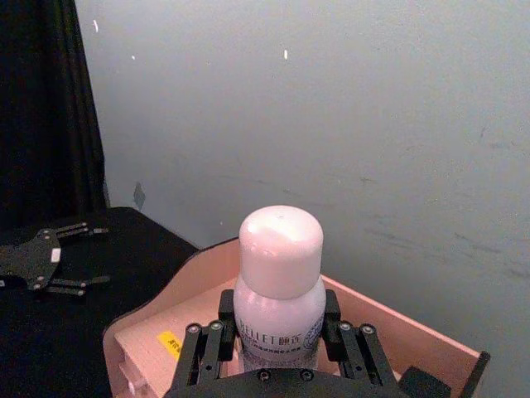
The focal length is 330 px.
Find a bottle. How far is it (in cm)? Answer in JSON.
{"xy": [278, 292], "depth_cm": 12.2}
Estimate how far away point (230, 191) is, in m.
0.567
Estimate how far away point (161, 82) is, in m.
0.642
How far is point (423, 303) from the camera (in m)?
0.364
